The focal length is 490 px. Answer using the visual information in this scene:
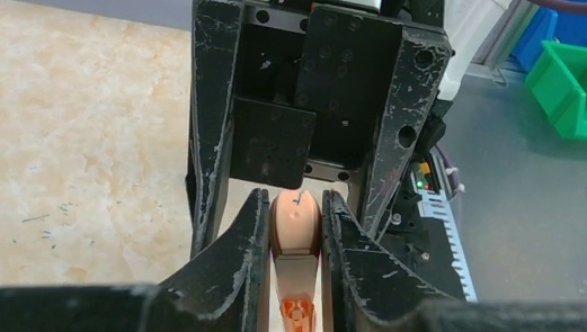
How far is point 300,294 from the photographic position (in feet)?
0.505

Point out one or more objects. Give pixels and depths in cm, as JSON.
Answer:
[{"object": "marker", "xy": [298, 258], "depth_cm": 13.4}]

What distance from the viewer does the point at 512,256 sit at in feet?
1.909

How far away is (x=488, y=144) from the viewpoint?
2.356 ft

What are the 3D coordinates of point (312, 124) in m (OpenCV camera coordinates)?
(0.009, -0.020, 0.227)

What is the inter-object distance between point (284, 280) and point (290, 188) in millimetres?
108

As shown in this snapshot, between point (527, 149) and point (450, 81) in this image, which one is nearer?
point (450, 81)

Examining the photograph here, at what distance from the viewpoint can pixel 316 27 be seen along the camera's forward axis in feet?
0.667

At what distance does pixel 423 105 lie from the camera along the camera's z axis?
0.663 feet

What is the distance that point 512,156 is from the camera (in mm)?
710

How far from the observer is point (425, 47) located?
19.6 cm

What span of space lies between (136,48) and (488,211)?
1.738 ft

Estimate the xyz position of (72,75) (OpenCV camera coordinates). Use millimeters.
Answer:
(-286, -117, 626)

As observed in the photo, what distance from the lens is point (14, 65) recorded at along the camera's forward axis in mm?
614

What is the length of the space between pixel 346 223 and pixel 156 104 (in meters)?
0.554

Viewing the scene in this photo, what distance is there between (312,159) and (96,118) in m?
0.426

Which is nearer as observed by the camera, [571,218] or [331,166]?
[331,166]

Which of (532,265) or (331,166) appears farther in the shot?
(532,265)
